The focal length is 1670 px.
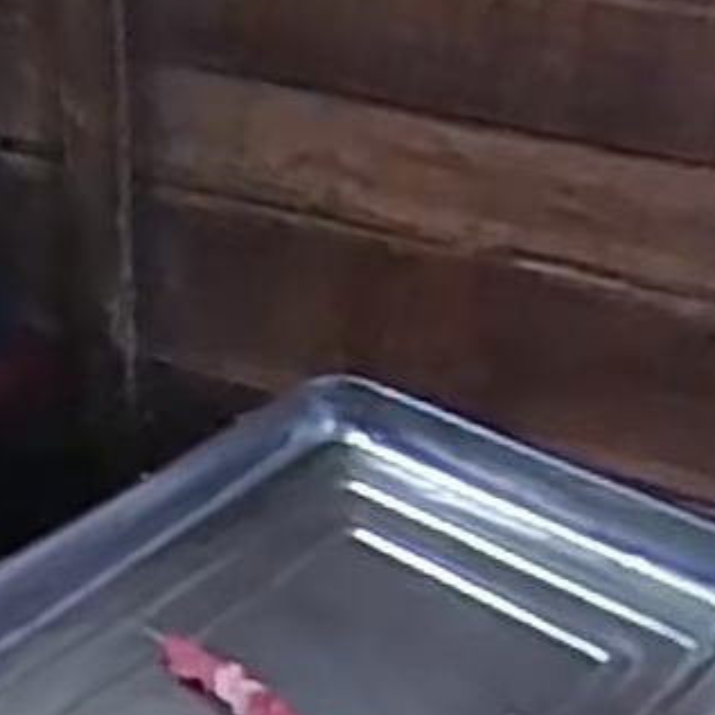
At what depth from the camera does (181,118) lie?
3.338 ft

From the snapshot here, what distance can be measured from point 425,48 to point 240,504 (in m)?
0.271

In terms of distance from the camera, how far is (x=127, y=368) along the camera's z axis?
1.114 metres

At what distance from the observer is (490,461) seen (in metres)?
0.923

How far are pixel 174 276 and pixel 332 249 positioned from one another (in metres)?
0.117

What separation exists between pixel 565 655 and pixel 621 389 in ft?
0.667

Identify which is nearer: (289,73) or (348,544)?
(348,544)

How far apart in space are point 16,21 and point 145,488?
31.5 cm

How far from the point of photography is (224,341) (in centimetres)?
108.6

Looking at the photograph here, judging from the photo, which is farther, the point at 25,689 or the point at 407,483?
the point at 407,483

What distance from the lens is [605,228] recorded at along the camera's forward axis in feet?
3.067

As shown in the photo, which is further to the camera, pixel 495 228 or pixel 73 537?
pixel 495 228

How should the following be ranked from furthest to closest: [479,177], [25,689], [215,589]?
[479,177] > [215,589] > [25,689]

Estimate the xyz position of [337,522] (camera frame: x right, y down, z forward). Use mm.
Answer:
(-11, 89, 903)

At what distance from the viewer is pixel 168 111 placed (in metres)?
1.019

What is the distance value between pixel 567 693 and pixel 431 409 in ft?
0.671

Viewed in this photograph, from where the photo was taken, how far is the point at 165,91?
1.016m

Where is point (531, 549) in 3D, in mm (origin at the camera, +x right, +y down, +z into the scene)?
(92, 102, 888)

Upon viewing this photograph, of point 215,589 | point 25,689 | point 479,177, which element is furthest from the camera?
point 479,177

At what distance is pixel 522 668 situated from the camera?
825 millimetres

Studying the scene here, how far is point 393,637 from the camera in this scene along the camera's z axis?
830 mm

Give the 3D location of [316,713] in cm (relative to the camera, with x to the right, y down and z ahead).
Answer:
(-1.9, 16.2, 75.5)

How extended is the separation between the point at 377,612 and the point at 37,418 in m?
0.366
